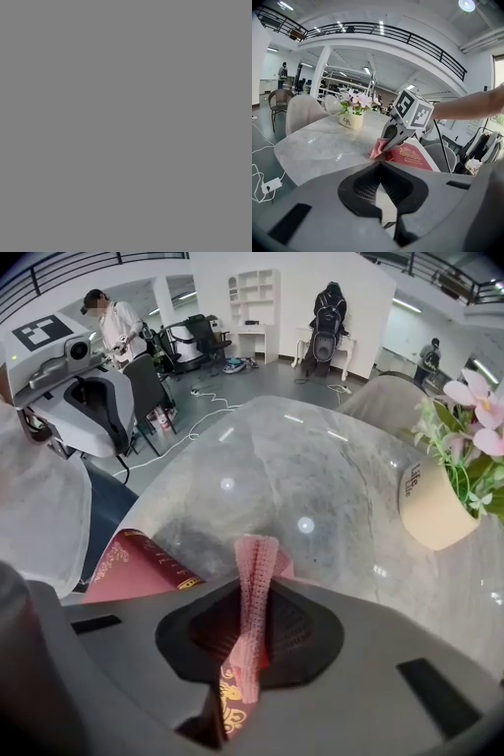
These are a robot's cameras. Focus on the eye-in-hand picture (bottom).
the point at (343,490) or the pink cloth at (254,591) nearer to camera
The pink cloth at (254,591) is nearer.
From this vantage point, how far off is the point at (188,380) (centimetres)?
It's 211.5 cm away.
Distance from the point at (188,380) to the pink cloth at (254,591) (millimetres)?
roughly 3279 mm
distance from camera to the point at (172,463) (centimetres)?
Estimated at 20.7 cm.
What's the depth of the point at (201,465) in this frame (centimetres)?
About 19.9 cm.
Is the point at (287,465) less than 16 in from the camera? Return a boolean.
true
